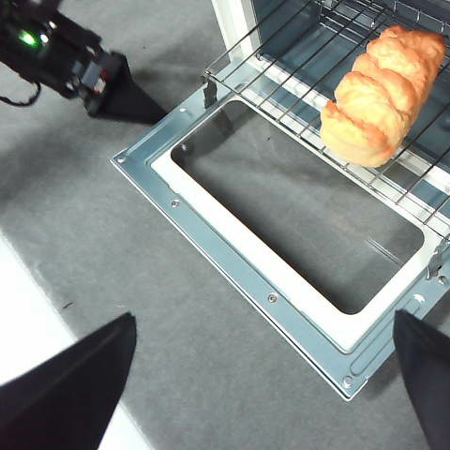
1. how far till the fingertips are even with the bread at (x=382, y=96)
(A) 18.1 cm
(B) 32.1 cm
(A) 18.1 cm
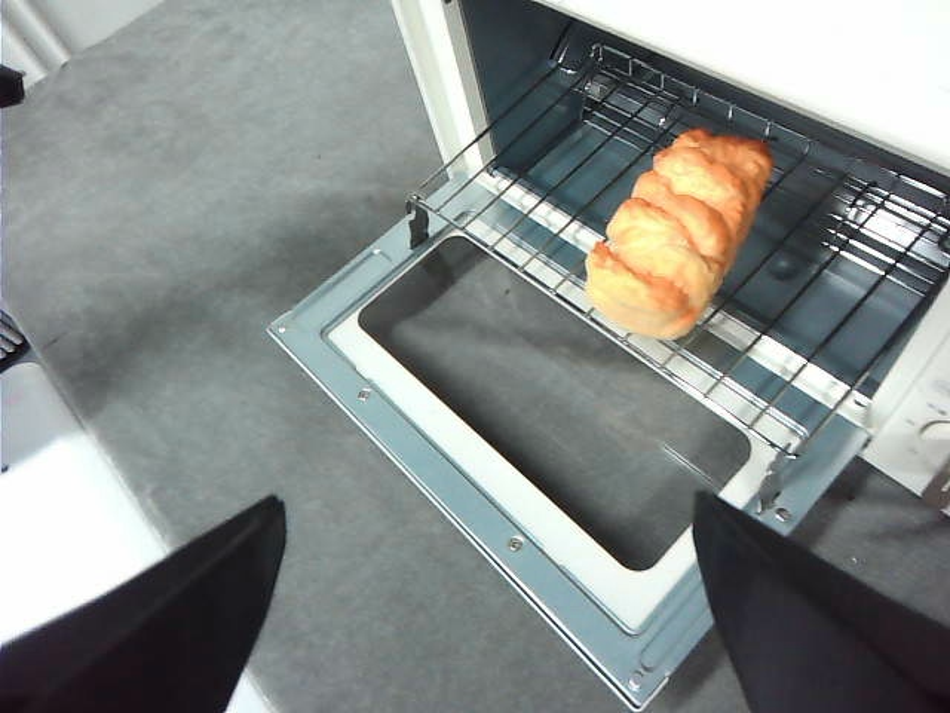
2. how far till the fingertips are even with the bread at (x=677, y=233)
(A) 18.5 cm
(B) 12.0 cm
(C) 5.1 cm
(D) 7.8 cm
(A) 18.5 cm
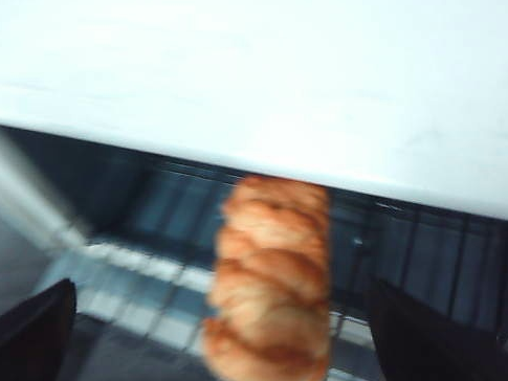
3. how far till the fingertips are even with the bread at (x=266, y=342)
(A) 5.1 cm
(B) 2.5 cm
(A) 5.1 cm
